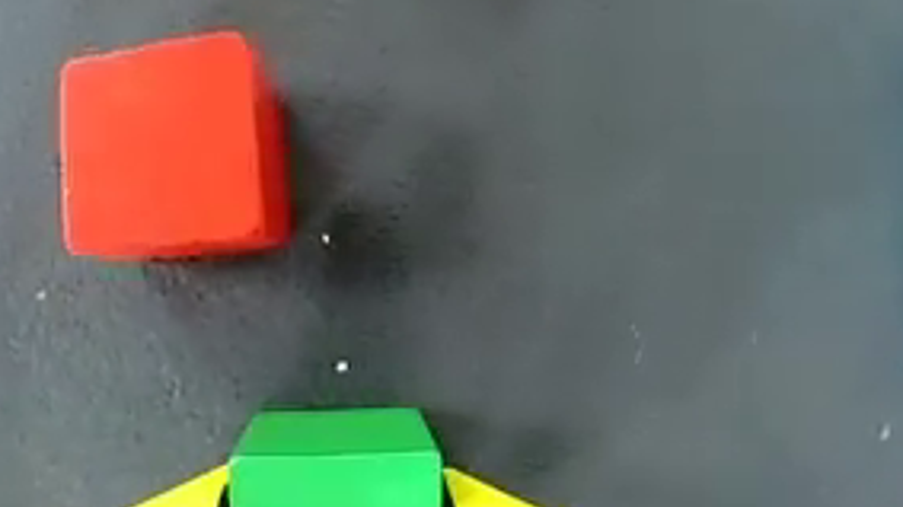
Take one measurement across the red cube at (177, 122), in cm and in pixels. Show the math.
Physical size ~ 3.1 cm
Edges: (177, 39), (177, 259)
Apparent size = 259 - 39 = 220 px
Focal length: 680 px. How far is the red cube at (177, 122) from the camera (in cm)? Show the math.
Distance from the camera = focal length * physical size / apparent size = 680 * 3.1 / 220 = 9.6 cm
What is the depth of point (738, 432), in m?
0.11
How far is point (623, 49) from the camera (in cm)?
12.0
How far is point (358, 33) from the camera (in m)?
0.12
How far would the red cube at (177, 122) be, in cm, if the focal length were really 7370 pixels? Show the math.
Distance from the camera = focal length * physical size / apparent size = 7370 * 3.1 / 220 = 103.8 cm
